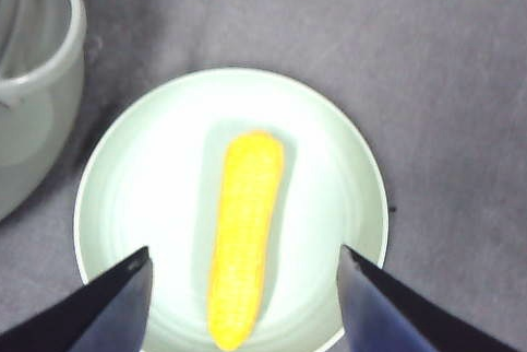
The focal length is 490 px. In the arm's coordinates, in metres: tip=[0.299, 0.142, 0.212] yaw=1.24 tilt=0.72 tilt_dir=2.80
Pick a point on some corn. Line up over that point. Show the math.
Corn: at (243, 231)
Spot straight below the gripper: (242, 303)
Error right in the picture ≈ 0.000 m
Error up in the picture ≈ 0.042 m
Picture right, in the arm's axes = (cos(yaw), sin(yaw)) = (cos(1.24), sin(1.24)) = (0.325, 0.946)
Picture up, in the arm's axes = (-sin(yaw), cos(yaw)) = (-0.946, 0.325)
Move = error right × picture right + error up × picture up = 0.000 × (0.325, 0.946) + 0.042 × (-0.946, 0.325) = (-0.040, 0.014) m
New position = tip + move = (0.299, 0.142) + (-0.040, 0.014) = (0.259, 0.156) m
Distance to move = √((-0.040)² + 0.014²) = 0.042 m
Lined up before the move (within 0.02 m)? 0.042 ≥ 0.02, so no
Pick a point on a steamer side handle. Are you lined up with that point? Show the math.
Steamer side handle: at (78, 21)
Spot straight below the gripper: (242, 303)
Error right in the picture ≈ -0.083 m
Error up in the picture ≈ 0.128 m
Picture right, in the arm's axes = (cos(yaw), sin(yaw)) = (cos(1.24), sin(1.24)) = (0.325, 0.946)
Picture up, in the arm's axes = (-sin(yaw), cos(yaw)) = (-0.946, 0.325)
Move = error right × picture right + error up × picture up = -0.083 × (0.325, 0.946) + 0.128 × (-0.946, 0.325) = (-0.148, -0.037) m
New position = tip + move = (0.299, 0.142) + (-0.148, -0.037) = (0.151, 0.105) m
Distance to move = √((-0.148)² + (-0.037)²) = 0.153 m
Lined up (within 0.02 m)? 0.153 ≥ 0.02, so no
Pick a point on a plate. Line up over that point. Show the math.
Plate: at (129, 198)
Spot straight below the gripper: (242, 303)
Error right in the picture ≈ -0.078 m
Error up in the picture ≈ 0.071 m
Picture right, in the arm's axes = (cos(yaw), sin(yaw)) = (cos(1.24), sin(1.24)) = (0.325, 0.946)
Picture up, in the arm's axes = (-sin(yaw), cos(yaw)) = (-0.946, 0.325)
Move = error right × picture right + error up × picture up = -0.078 × (0.325, 0.946) + 0.071 × (-0.946, 0.325) = (-0.093, -0.051) m
New position = tip + move = (0.299, 0.142) + (-0.093, -0.051) = (0.206, 0.091) m
Distance to move = √((-0.093)² + (-0.051)²) = 0.106 m
Lined up before the move (within 0.02 m)? 0.106 ≥ 0.02, so no
